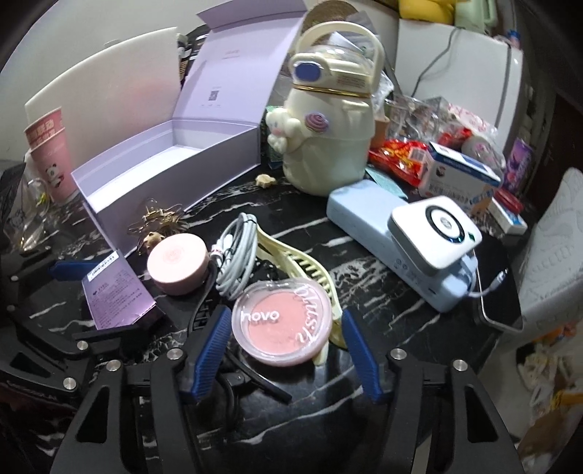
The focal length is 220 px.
Is it the cream hair clip at x=291, y=255 or the round pink blush compact at x=282, y=326 that's farther from the camera?
=> The cream hair clip
If you measured from the camera, would pixel x=394, y=306 or pixel x=441, y=257 be closer?
=> Pixel x=441, y=257
What's the z-distance of pixel x=229, y=398 from the camera? No need to be exact.
=> Around 9 cm
what is distance of pixel x=297, y=92 to the camera
No need to be exact.
=> Around 17 cm
depth from camera for pixel x=170, y=293
No need to be exact.
=> Around 15 cm
